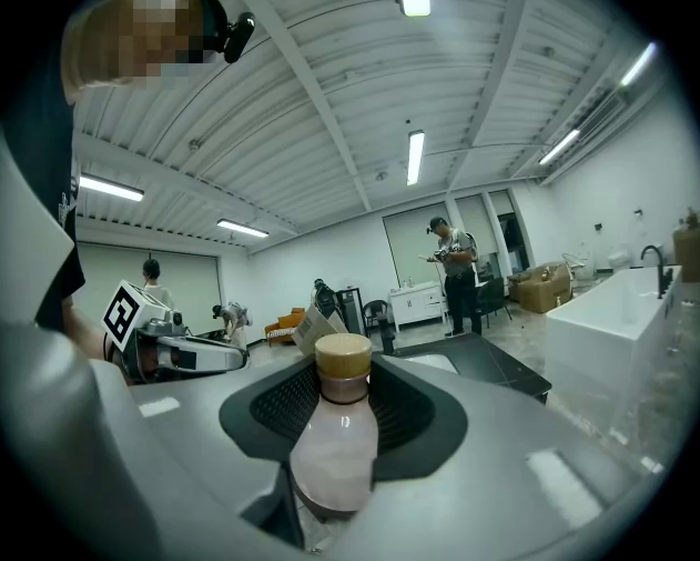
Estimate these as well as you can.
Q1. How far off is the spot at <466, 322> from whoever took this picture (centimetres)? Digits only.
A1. 255.8

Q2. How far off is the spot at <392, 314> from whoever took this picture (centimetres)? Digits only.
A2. 353.5

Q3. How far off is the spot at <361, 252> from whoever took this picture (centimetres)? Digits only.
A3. 392.9

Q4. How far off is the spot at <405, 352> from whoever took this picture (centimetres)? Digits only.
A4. 68.6

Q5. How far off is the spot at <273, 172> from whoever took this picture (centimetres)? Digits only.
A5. 202.5

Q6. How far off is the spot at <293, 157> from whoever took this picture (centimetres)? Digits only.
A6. 184.5

